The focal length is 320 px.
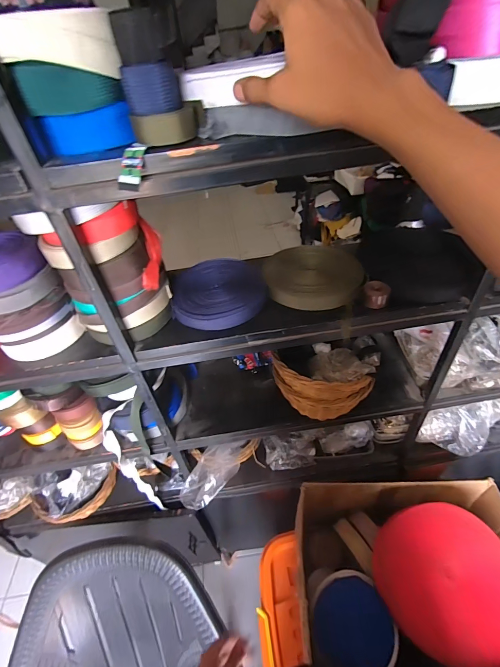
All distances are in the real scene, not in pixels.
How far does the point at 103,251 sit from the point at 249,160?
22.0cm

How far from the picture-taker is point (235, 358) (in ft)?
2.724

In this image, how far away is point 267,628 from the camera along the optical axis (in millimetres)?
828

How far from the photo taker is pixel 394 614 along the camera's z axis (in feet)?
1.992

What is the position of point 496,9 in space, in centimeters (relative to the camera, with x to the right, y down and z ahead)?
(24.2, -31.8, 31.7)

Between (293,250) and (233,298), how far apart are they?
0.154 m

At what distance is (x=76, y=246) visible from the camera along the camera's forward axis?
0.380m

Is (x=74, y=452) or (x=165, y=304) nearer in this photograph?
(x=165, y=304)

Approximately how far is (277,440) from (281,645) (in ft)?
1.650

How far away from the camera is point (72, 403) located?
25.16 inches

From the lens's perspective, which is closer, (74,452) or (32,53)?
(32,53)

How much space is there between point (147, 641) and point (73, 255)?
3.201 feet

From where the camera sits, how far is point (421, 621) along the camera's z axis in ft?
1.955

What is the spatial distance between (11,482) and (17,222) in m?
0.687

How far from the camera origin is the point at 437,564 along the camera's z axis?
63.9 cm

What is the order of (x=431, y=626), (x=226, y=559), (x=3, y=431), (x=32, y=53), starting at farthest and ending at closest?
(x=226, y=559) → (x=3, y=431) → (x=431, y=626) → (x=32, y=53)

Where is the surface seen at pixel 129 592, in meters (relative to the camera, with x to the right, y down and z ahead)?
(-0.291, 0.624, 0.781)

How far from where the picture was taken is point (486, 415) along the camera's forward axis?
0.789 meters

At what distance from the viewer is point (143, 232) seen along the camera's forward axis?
0.472m

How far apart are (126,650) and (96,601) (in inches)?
7.36

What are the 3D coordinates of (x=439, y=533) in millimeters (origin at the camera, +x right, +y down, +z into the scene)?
(387, 409, 661)

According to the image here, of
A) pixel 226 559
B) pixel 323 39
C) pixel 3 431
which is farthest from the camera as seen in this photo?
pixel 226 559

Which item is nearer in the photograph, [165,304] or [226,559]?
[165,304]
